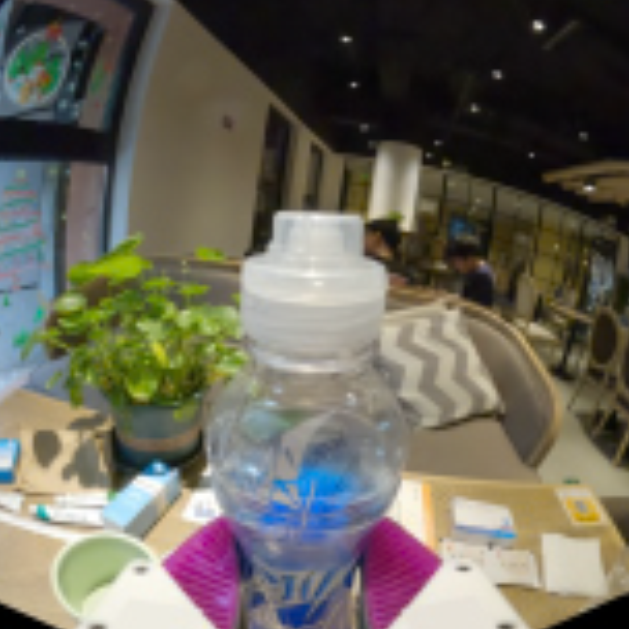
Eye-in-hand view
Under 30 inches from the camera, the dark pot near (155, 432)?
Yes.
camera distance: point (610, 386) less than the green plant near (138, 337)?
No.
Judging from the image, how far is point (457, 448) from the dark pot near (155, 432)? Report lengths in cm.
approx 87.3 centimeters
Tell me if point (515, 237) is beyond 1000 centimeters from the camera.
No.
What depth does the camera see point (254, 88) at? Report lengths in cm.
Depth: 281.8 centimeters.
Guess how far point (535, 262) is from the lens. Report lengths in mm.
5600 millimeters, roughly.
